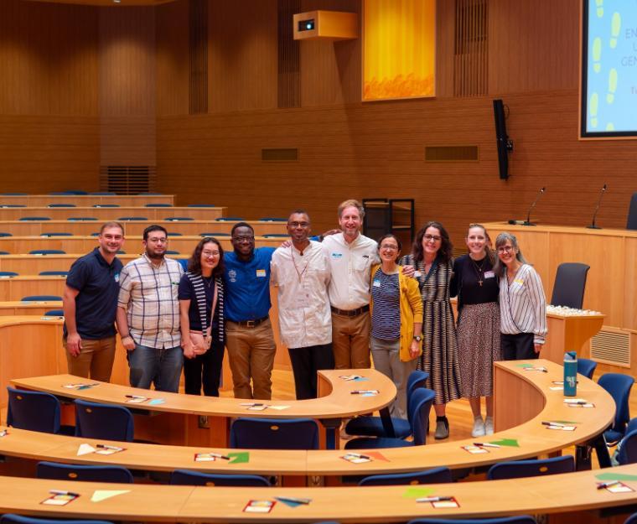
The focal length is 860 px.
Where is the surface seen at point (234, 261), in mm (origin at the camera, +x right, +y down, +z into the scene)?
(-604, -6, 6172)

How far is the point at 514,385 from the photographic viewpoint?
5887mm

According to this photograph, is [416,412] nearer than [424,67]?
Yes

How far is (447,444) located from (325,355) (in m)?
2.11

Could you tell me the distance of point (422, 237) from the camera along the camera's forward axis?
20.9ft

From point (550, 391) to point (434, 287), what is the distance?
1388 millimetres

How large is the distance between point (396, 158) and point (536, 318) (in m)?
7.88

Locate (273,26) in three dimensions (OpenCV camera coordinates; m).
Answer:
(-0.84, -4.43, 16.19)

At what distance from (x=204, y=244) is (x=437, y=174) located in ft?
25.5

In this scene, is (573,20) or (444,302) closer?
(444,302)

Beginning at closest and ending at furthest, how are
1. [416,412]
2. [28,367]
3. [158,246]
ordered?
[416,412] < [158,246] < [28,367]

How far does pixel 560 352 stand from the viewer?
7648mm

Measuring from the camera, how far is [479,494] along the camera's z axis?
3496mm

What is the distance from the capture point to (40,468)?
3.90 meters

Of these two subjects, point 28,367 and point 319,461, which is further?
point 28,367

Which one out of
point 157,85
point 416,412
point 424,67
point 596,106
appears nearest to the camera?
point 416,412

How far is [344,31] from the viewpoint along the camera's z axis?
1422 cm

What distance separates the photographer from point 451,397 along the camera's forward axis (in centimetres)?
654

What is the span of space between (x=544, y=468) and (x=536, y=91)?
8.78m

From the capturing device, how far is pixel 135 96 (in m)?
18.8

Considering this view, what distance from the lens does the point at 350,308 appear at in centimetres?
639

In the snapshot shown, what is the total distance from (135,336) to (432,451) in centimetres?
262

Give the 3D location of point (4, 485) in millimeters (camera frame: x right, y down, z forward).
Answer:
(-1321, 942, 3619)
